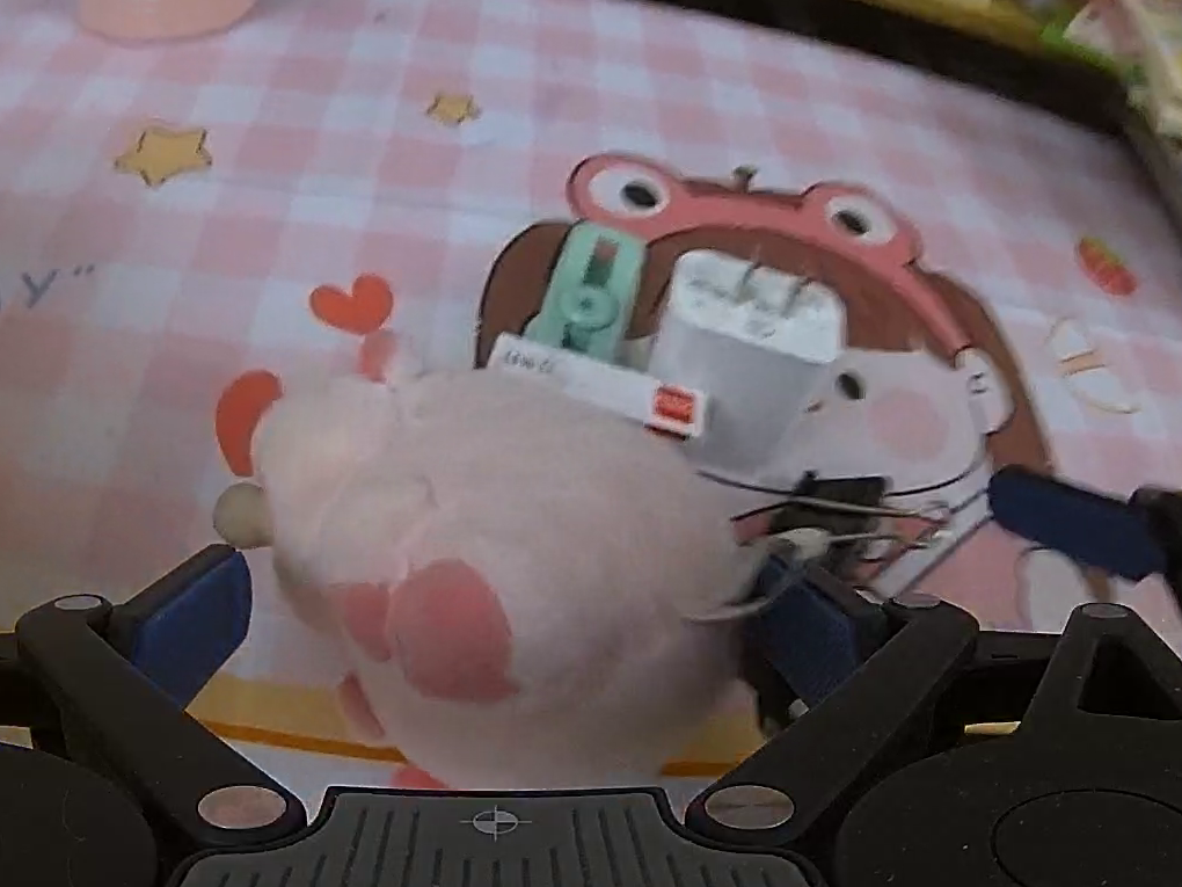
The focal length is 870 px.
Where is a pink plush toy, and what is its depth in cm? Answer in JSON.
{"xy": [510, 558], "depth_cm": 11.3}
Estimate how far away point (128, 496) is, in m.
0.201
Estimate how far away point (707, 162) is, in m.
0.326
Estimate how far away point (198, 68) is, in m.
0.327
